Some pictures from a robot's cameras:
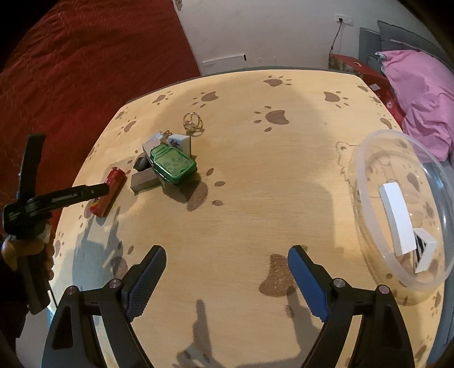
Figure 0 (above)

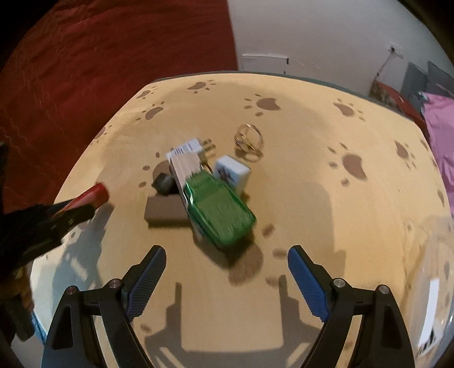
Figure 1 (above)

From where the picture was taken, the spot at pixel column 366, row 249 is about 13 cm away.
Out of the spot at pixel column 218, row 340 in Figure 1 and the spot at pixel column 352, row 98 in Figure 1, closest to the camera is the spot at pixel column 218, row 340 in Figure 1.
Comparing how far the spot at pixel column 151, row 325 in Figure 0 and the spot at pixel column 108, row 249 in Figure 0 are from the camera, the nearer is the spot at pixel column 151, row 325 in Figure 0.
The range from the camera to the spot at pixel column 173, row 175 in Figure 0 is 20 cm.
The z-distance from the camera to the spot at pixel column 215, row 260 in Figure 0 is 18 cm.
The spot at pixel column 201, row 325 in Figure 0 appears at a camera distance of 15 cm.
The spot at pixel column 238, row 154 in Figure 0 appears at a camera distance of 24 cm.
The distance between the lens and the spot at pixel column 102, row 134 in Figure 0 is 42 cm.
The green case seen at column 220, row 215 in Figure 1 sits 14 cm from the camera.
